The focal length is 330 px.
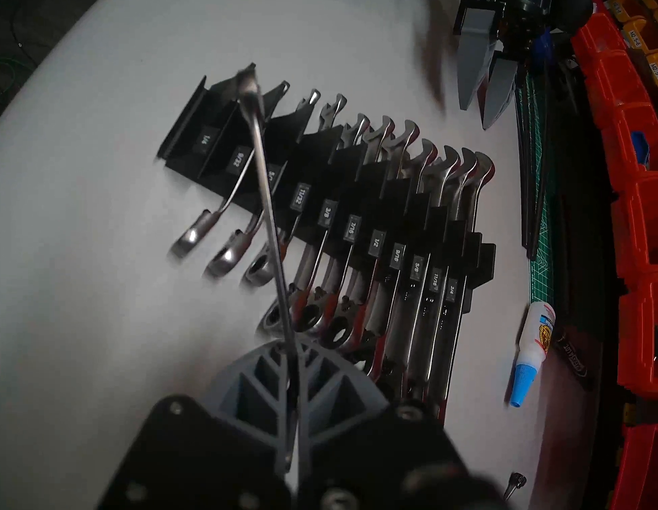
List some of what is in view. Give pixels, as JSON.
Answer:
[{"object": "pinched wrench", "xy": [263, 185]}]

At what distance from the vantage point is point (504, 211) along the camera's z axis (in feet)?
1.13

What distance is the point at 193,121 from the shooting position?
15.7 cm

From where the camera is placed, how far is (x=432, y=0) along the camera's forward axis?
364 mm

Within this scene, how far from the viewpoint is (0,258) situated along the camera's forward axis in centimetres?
11.0

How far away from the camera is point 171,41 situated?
0.17 m

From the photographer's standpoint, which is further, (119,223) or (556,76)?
(556,76)

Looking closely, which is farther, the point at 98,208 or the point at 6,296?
the point at 98,208

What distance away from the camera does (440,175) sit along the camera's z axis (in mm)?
249

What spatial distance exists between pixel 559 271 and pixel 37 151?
0.48 meters

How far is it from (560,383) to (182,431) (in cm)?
44.1

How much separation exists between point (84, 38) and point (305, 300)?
18.6 cm

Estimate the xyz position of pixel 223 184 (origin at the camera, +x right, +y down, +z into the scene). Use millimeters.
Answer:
(-54, -36, 163)

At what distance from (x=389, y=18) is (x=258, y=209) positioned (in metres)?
0.26

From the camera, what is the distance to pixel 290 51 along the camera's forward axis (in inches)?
8.65

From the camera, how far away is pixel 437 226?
0.21 metres

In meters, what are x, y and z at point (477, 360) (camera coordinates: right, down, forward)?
(0.125, 0.088, 0.273)

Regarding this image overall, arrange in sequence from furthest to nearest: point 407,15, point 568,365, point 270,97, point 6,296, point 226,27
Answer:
point 568,365 → point 407,15 → point 226,27 → point 270,97 → point 6,296
